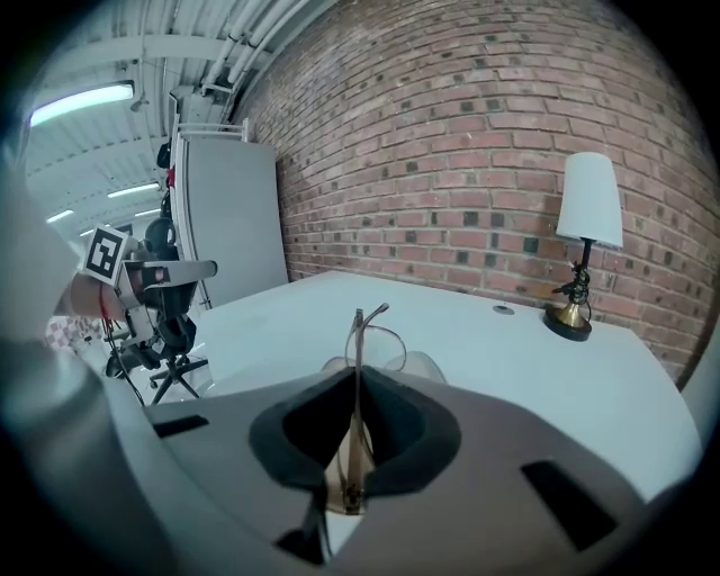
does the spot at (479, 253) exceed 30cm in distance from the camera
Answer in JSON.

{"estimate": true}

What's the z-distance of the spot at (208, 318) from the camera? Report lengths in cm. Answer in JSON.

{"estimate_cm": 40}

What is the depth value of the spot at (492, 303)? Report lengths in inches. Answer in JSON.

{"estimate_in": 16}

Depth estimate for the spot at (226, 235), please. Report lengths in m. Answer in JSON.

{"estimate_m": 0.70}

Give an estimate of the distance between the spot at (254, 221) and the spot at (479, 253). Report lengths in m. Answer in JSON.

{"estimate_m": 1.03}

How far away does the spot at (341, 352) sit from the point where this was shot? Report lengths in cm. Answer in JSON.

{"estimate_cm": 29}

